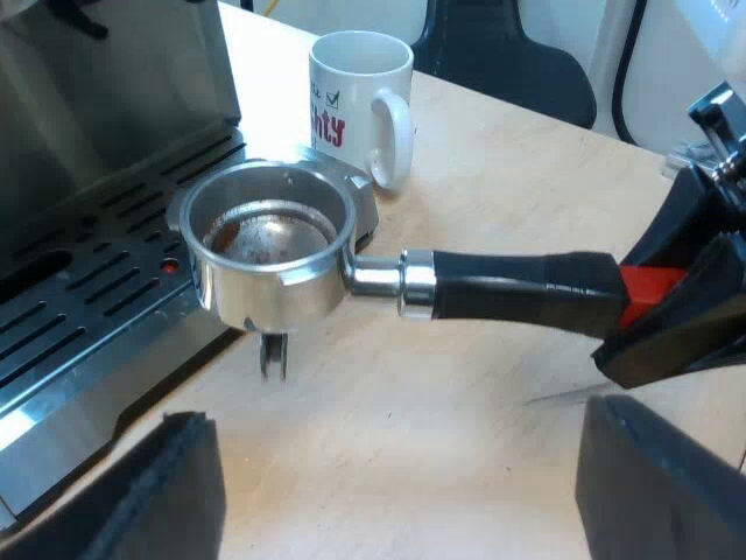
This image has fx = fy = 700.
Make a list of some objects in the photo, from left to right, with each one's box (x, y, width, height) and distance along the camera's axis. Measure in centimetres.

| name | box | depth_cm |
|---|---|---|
| silver espresso machine | [0, 0, 246, 528] | 44.2 |
| white mug | [310, 30, 104, 160] | 52.1 |
| black chair | [413, 0, 184, 128] | 115.7 |

